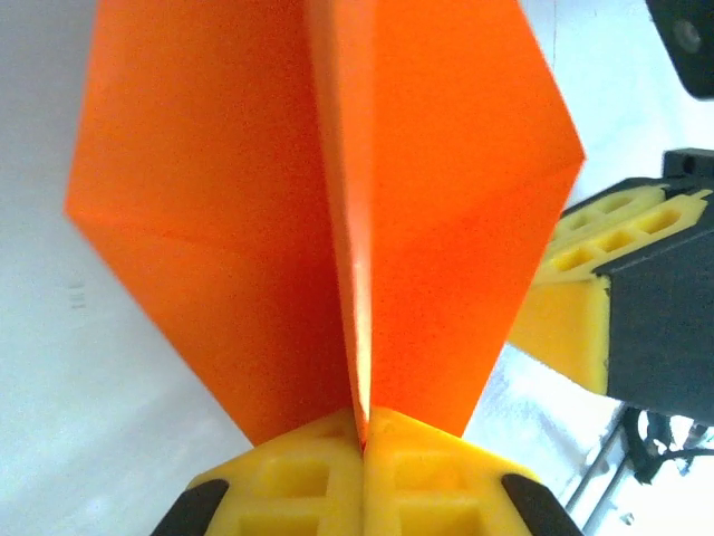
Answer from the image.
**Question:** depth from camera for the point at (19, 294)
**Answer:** Approx. 4.0 inches.

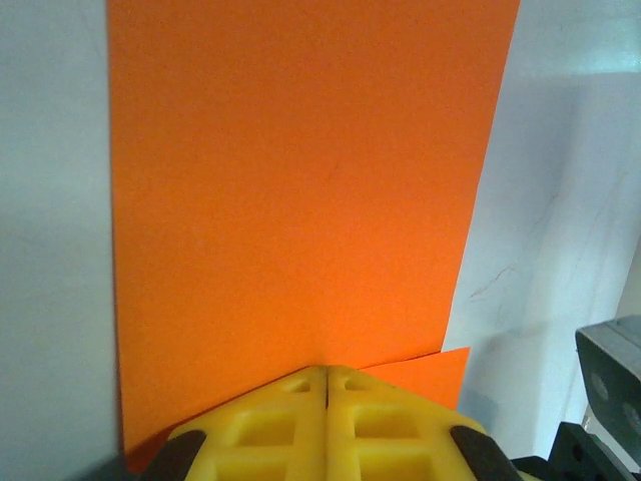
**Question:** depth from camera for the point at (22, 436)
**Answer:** Approx. 2.0 inches.

